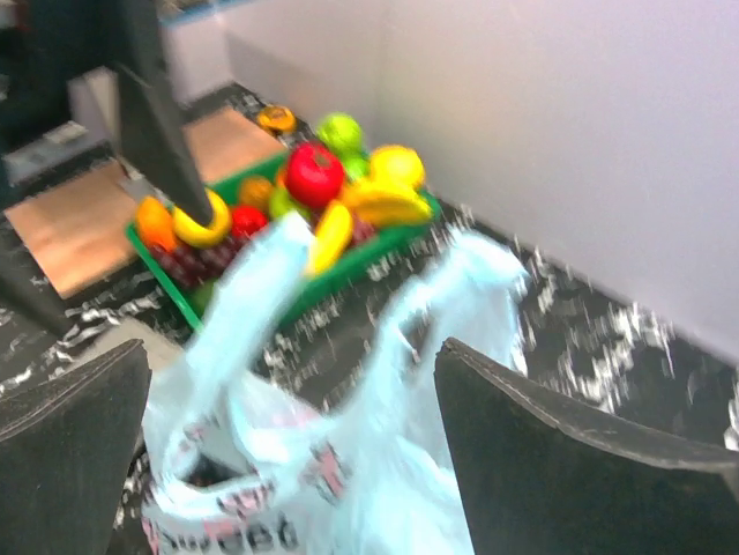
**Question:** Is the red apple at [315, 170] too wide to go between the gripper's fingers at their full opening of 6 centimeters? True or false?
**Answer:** True.

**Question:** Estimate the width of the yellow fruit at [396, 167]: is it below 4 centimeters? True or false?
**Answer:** False.

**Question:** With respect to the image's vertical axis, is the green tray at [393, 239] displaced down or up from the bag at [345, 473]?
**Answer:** Up.

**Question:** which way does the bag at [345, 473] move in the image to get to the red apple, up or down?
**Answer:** Up.

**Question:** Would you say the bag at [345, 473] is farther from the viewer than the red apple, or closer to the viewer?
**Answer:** Closer.

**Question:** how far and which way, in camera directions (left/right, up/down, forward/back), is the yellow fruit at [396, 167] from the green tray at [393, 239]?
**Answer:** 1 centimeter to the right, then 10 centimeters up, then 0 centimeters forward.

